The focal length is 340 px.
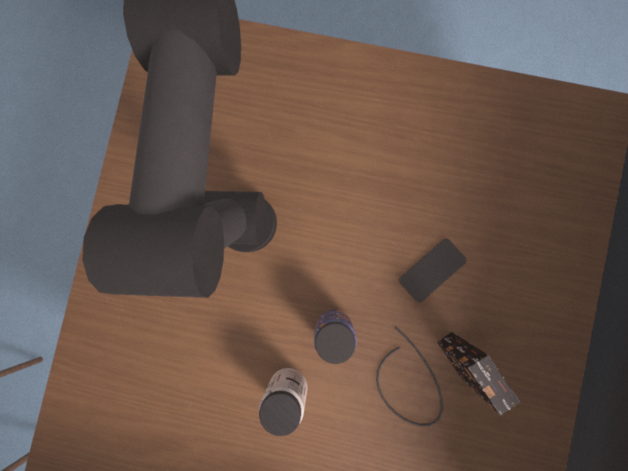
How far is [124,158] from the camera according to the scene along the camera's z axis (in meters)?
0.81

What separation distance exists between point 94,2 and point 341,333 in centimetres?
219.3

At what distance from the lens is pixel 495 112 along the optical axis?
772mm

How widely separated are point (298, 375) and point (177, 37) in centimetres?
63.9

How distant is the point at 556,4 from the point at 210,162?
1958 mm

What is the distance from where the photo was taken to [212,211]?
0.38 metres

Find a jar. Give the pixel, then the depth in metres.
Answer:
[283, 402], 0.627 metres

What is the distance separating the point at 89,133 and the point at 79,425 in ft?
4.97

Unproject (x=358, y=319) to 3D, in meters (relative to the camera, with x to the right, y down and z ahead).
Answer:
(0.099, 0.186, 0.762)

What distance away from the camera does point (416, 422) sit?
2.434 ft

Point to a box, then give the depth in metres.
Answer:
(479, 372), 0.578 metres

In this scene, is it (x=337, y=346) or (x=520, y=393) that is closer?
(x=337, y=346)

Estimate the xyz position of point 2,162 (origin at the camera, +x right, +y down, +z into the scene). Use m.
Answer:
(-1.617, -0.381, 1.781)

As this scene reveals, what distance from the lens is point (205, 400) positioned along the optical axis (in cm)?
76.7

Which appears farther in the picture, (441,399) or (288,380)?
(441,399)

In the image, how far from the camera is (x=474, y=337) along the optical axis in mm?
749

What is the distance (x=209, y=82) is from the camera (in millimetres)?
409

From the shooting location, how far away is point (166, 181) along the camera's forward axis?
14.10 inches

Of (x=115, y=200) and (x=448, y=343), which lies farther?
(x=115, y=200)
